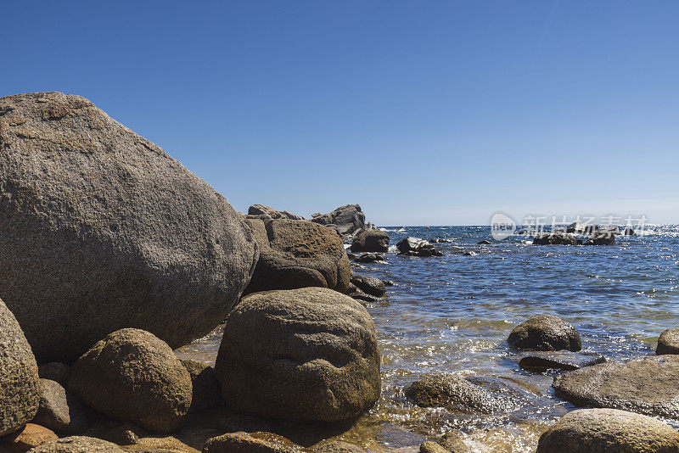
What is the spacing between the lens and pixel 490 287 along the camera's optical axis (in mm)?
15023

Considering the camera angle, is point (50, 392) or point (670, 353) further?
point (670, 353)

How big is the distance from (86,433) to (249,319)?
158cm

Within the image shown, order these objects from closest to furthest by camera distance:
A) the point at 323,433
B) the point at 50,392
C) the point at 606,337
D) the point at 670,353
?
the point at 50,392
the point at 323,433
the point at 670,353
the point at 606,337

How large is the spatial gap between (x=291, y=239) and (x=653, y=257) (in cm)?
2459

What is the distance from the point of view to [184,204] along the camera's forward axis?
4.95 m

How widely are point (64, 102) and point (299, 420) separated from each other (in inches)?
154

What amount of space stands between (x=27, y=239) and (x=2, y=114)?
4.68 ft

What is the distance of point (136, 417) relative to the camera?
12.0 ft

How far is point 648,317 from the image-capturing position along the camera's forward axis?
33.0 feet

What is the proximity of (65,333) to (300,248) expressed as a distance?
5988 millimetres

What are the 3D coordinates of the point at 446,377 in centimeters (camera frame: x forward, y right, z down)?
(545, 126, 178)

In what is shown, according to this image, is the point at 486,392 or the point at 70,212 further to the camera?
the point at 486,392

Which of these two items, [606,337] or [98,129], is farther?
[606,337]

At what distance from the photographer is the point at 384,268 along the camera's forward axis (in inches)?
839

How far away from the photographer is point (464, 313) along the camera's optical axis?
1048cm

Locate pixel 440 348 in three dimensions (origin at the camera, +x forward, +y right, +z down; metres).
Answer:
(7.45, 1.62, 1.96)

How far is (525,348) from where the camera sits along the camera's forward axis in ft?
24.5

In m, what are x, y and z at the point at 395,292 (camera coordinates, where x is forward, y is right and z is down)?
(14.27, 1.74, 2.03)

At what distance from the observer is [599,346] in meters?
7.81

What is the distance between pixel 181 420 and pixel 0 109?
3433 millimetres

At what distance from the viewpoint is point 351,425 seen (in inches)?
173

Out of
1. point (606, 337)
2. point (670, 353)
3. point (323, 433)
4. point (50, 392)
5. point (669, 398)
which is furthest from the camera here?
point (606, 337)
